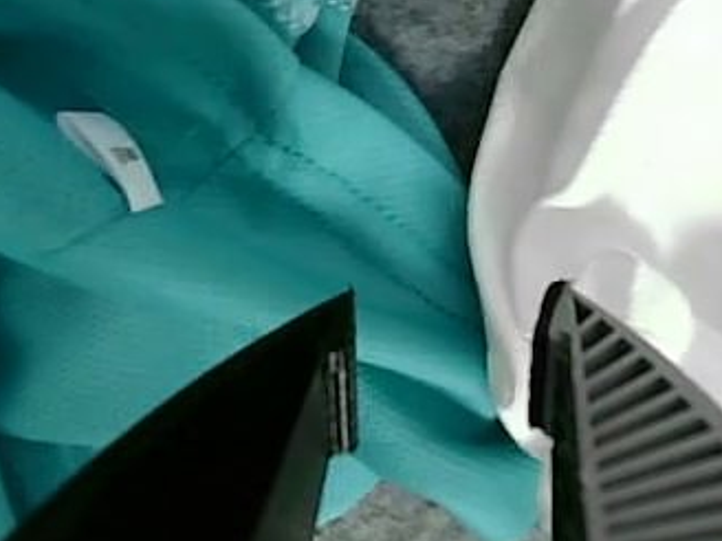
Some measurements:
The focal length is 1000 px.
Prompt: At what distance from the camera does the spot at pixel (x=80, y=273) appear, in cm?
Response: 13.9 centimeters

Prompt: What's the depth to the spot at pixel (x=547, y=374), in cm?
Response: 11.9 centimeters

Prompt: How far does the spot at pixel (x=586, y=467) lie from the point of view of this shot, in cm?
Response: 9.7 centimeters

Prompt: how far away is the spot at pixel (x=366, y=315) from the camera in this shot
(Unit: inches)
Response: 6.1 inches

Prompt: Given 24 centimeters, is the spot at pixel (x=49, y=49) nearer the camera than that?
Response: yes

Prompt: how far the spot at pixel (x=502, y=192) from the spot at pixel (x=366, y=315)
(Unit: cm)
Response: 2.9 centimeters

